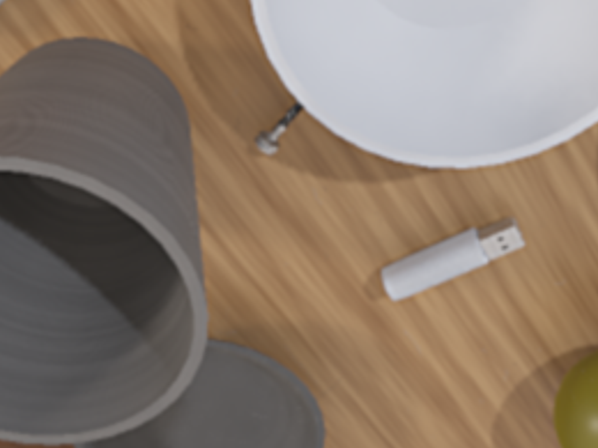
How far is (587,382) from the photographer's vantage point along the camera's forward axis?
0.989ft

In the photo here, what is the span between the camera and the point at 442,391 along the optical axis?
339mm

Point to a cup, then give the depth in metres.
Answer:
(37,256), 0.270 metres

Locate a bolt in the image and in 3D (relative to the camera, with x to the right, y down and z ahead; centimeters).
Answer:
(270, 136), at (-0.8, -2.5, 27.5)

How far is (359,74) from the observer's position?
0.818 ft

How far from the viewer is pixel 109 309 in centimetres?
25.8
